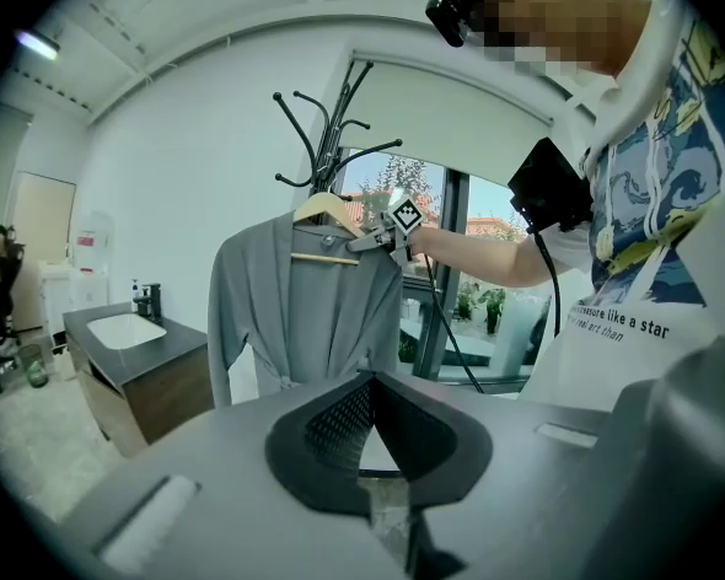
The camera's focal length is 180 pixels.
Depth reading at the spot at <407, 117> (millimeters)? 751 mm
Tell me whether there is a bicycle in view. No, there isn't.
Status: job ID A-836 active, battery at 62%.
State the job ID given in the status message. The job ID is A-836.
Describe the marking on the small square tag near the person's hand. A black-and-white, code-like pattern
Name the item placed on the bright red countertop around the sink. The countertop is dark grey, not red.
